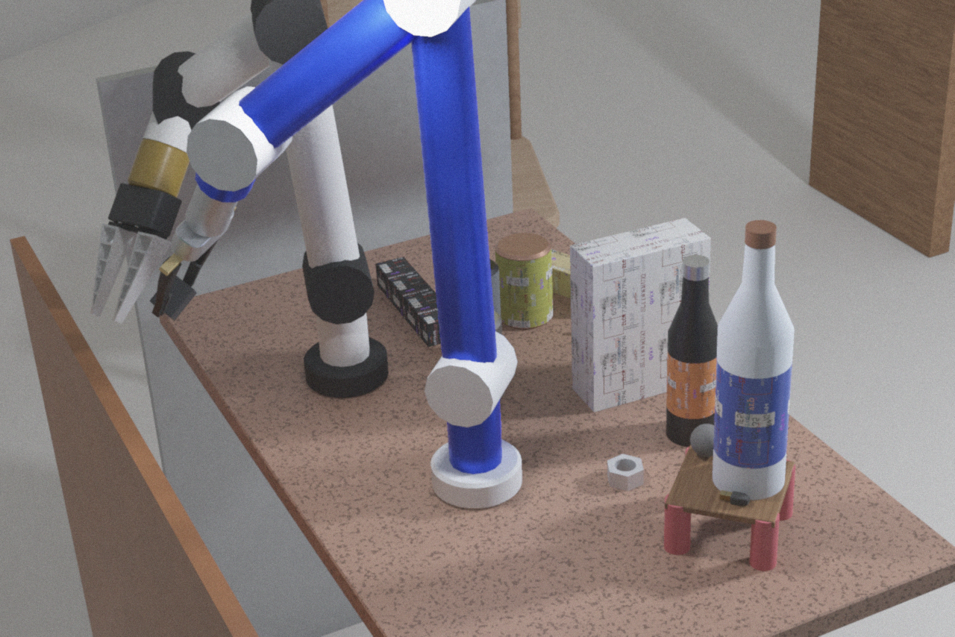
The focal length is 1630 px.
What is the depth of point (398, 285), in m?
2.198
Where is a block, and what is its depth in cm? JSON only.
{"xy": [177, 297], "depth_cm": 185.3}
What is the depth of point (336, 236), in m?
1.935
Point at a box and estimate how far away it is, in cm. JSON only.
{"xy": [627, 309], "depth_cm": 192.2}
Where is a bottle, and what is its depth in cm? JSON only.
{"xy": [692, 356], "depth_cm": 183.9}
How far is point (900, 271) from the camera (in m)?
3.787
